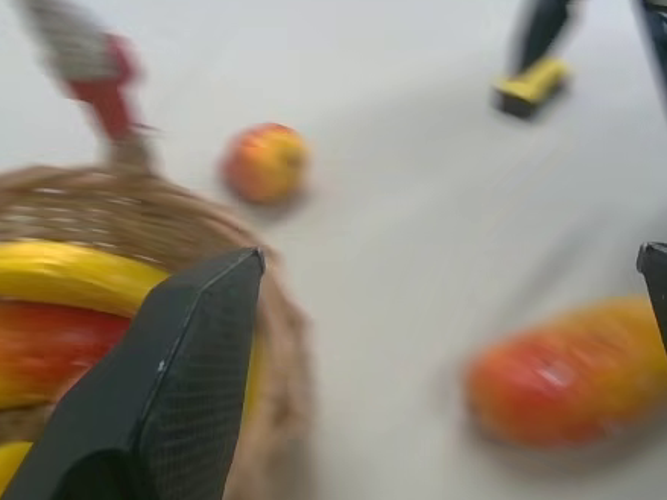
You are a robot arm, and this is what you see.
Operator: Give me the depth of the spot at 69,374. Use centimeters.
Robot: The depth is 26.8 centimeters.
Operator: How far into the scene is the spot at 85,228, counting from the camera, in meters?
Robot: Roughly 0.282 meters.
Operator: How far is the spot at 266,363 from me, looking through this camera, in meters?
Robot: Around 0.203 meters.
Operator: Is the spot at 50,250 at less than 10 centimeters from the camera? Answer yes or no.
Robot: No
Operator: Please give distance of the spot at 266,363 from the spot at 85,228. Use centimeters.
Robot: Estimated: 12.9 centimeters.
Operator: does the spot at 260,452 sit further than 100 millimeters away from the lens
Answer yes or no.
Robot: Yes
